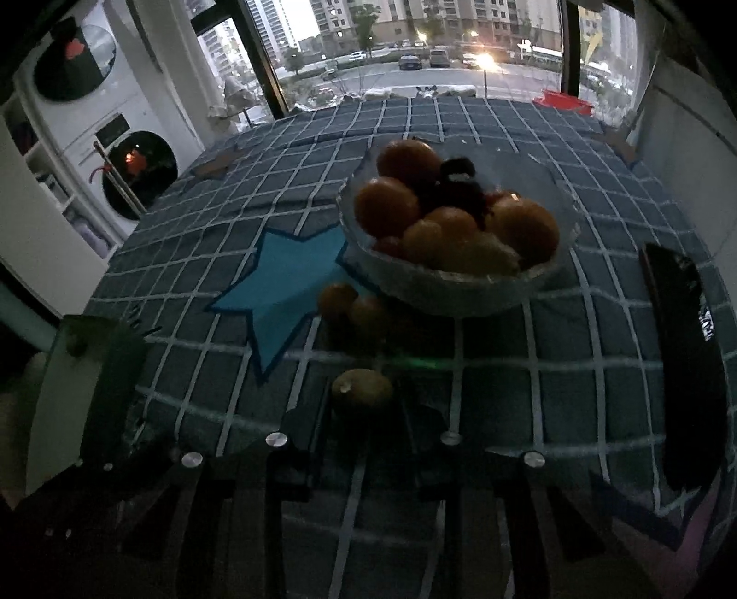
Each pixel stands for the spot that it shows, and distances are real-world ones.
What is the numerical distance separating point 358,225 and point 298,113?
171.2 cm

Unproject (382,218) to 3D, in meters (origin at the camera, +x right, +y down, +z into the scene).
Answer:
(0.010, -0.047, 0.133)

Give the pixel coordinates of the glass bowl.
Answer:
(460, 286)

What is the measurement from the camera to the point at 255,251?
20.8cm

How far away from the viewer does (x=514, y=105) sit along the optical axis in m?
0.293

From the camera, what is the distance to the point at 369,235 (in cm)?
13.9

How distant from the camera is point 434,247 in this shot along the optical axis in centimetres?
11.0

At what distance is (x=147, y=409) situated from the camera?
0.493ft

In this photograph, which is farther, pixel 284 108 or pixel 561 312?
pixel 284 108

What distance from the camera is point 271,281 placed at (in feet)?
0.609

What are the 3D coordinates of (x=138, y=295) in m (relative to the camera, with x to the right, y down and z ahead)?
(-0.233, -0.020, 0.228)

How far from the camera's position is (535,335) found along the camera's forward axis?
0.411 feet

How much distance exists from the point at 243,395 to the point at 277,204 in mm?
175

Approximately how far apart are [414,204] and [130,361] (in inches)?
8.92

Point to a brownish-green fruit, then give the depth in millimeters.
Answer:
(362,387), 109 millimeters

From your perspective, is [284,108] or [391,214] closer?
[391,214]

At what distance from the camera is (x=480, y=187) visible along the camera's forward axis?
135 mm

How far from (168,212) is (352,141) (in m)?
0.277

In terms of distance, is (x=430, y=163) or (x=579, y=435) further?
(x=430, y=163)
